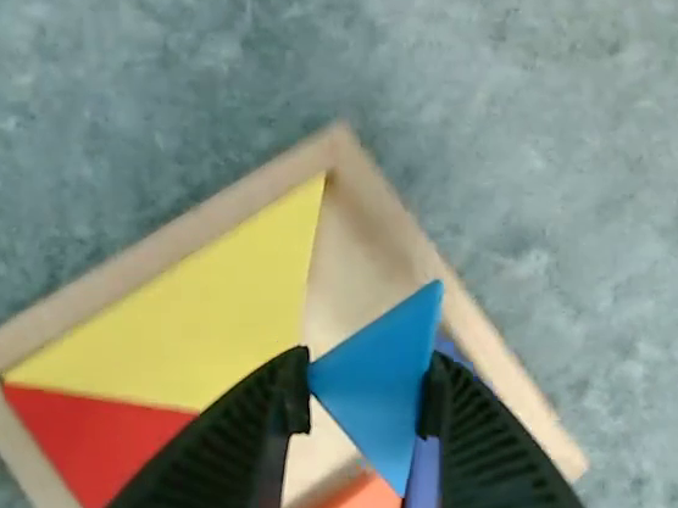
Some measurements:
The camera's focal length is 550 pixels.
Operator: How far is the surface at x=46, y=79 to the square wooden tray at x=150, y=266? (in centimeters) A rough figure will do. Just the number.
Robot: 6
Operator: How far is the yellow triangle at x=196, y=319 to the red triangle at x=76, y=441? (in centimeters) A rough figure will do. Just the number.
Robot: 4
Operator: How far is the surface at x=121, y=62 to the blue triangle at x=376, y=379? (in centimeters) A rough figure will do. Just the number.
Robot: 12
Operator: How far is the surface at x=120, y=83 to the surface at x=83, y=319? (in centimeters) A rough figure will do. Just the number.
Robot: 7
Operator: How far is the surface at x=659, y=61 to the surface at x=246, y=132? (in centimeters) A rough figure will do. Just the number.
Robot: 14
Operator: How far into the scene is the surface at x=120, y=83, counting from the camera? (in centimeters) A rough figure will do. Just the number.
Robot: 16
